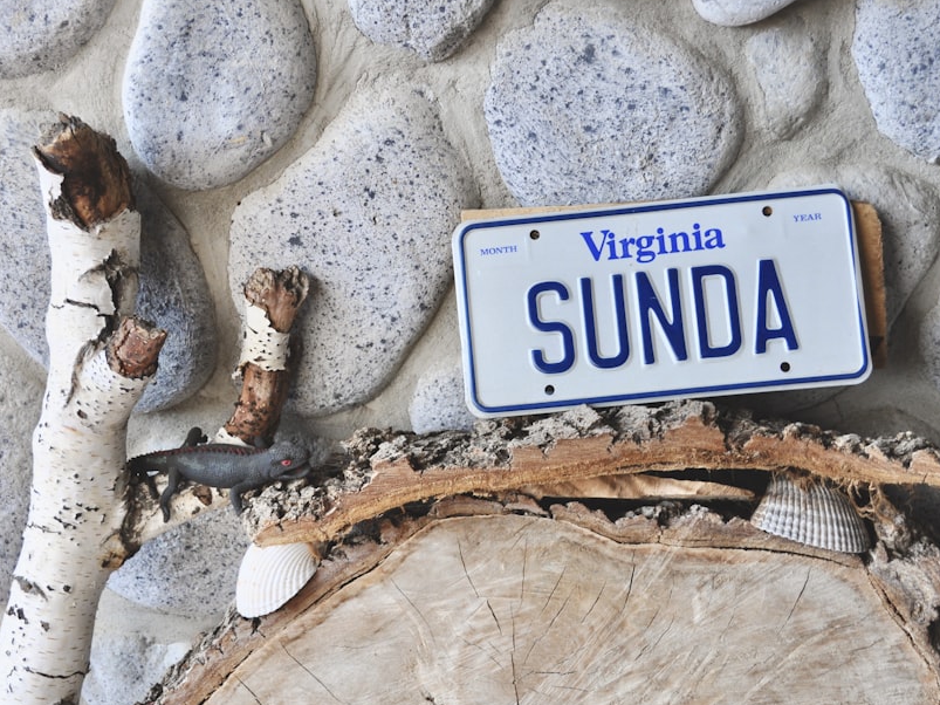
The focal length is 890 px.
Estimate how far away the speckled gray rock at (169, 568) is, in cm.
83.6
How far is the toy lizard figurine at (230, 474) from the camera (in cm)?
69.6
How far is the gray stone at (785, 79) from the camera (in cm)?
67.2
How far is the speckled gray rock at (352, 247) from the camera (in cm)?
71.9
